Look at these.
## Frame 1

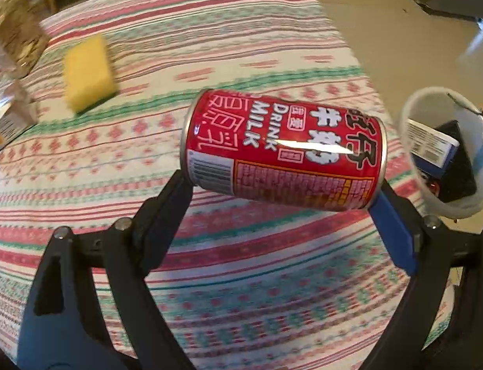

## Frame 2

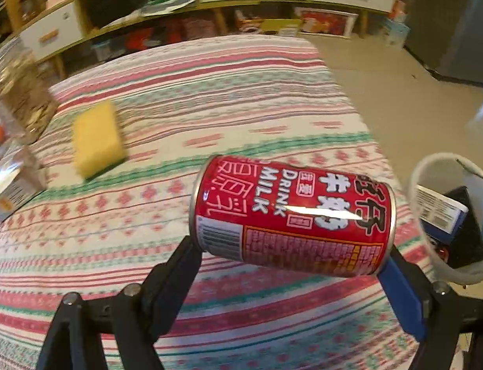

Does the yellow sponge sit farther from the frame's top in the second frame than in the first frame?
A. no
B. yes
B. yes
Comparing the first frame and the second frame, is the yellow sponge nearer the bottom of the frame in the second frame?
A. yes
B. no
A. yes
